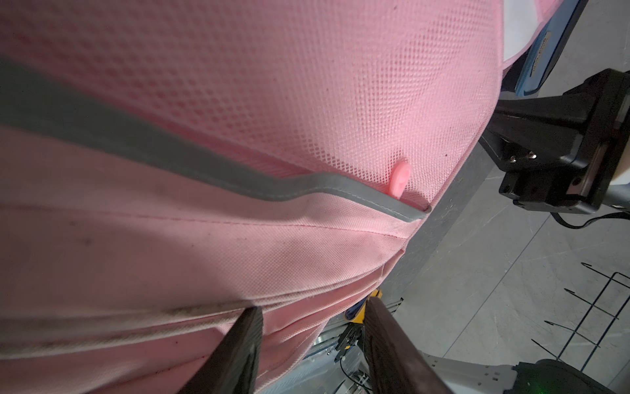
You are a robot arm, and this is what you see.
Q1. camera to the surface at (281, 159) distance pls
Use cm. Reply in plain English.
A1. In camera coordinates, the surface at (281, 159) has a depth of 6.4 centimeters.

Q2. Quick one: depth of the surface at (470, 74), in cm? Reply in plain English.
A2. Relative to the camera, the surface at (470, 74) sits at a depth of 9.4 centimeters.

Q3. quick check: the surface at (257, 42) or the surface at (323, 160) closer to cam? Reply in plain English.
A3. In this photo, of the surface at (257, 42) and the surface at (323, 160), the one closer to the camera is the surface at (257, 42).

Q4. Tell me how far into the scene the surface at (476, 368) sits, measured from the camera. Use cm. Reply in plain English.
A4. The surface at (476, 368) is at a depth of 34.7 centimeters.

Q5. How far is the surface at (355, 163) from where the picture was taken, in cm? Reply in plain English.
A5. The range from the camera to the surface at (355, 163) is 8.5 centimeters.

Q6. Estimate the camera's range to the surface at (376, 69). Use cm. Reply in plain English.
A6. The camera is separated from the surface at (376, 69) by 6.4 centimeters.

